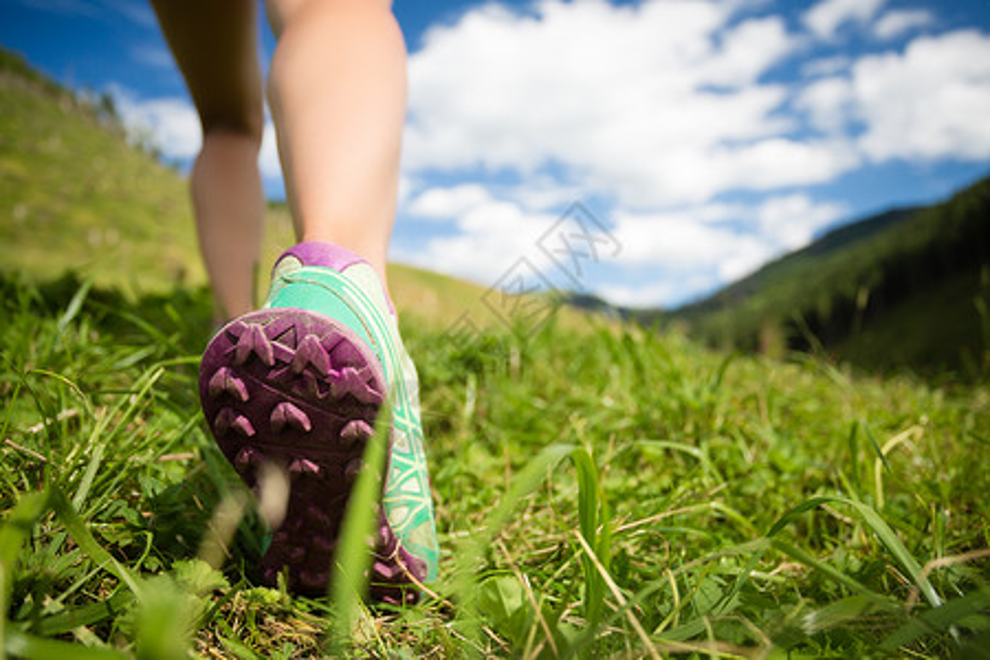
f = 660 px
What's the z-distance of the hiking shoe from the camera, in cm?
40.9 cm
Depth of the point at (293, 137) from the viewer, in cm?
49.3 cm
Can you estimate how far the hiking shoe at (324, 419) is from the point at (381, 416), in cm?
3.5 cm
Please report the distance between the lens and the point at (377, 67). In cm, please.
52.4 cm
